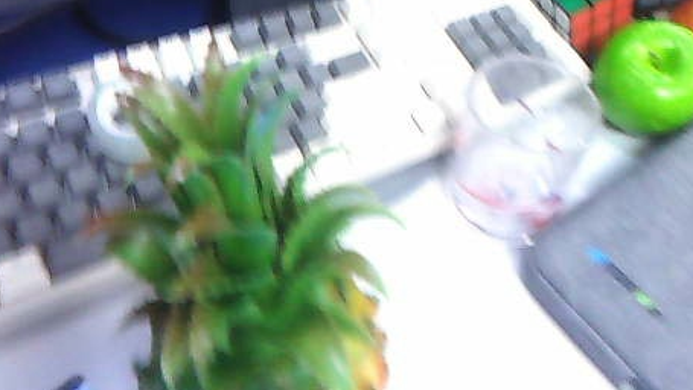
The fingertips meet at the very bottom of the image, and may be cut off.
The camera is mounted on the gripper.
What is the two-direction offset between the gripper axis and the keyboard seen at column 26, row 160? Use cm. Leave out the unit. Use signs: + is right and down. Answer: (-20.1, 12.3)
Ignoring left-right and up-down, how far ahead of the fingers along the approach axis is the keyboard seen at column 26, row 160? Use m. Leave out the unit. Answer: 0.243
